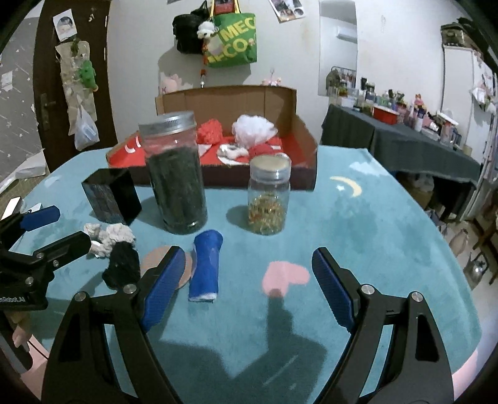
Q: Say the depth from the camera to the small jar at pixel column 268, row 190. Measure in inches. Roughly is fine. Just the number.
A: 7
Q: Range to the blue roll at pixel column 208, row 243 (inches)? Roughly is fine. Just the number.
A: 7
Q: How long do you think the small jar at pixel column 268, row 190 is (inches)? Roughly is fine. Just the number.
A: 3
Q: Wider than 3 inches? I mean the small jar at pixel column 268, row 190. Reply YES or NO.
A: NO
